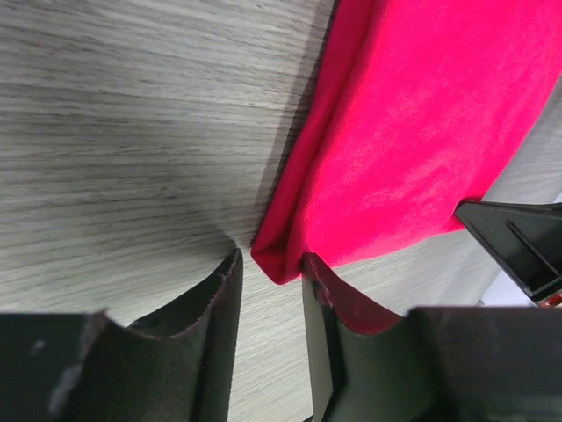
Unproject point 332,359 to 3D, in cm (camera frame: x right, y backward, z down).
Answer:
(1.0, -6.7, 2.9)

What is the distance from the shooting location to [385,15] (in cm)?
11.3

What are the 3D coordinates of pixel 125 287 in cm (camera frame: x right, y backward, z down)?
(-5.7, -12.4, 2.7)

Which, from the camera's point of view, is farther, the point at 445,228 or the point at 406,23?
the point at 445,228

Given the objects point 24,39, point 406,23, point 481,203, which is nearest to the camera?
point 24,39

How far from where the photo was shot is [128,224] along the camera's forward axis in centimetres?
11.1

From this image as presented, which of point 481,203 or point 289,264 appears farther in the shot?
point 481,203

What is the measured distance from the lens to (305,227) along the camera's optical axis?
149 millimetres

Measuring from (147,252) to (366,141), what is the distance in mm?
96

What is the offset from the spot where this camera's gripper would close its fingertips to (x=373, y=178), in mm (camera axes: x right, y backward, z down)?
(47, -14, -34)

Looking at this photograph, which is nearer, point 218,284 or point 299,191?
point 218,284

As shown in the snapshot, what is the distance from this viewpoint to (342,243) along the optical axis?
0.577 ft

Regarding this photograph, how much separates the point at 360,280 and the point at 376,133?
13.3cm

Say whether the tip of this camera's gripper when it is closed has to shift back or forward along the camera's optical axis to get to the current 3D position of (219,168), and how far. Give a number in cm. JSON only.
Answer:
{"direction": "back", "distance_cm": 2.9}

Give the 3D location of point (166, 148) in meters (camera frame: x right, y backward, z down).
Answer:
(-0.035, -0.104, -0.020)

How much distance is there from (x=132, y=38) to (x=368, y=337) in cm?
8.4

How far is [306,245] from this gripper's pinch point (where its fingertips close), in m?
0.017

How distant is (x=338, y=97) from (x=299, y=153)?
2.5 centimetres

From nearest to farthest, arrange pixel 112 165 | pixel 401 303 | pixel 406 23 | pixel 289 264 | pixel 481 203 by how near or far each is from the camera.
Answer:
1. pixel 112 165
2. pixel 406 23
3. pixel 289 264
4. pixel 481 203
5. pixel 401 303

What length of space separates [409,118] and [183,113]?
103 mm

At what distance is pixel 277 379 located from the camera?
0.853 feet

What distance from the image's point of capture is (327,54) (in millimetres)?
117

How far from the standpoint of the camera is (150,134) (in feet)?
0.323

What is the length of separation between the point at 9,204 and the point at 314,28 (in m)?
0.102

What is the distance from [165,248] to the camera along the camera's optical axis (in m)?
0.125

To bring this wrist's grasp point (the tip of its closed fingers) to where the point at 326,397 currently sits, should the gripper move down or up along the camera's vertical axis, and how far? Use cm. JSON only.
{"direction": "down", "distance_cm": 2.3}

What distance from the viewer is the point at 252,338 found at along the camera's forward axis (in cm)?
20.1
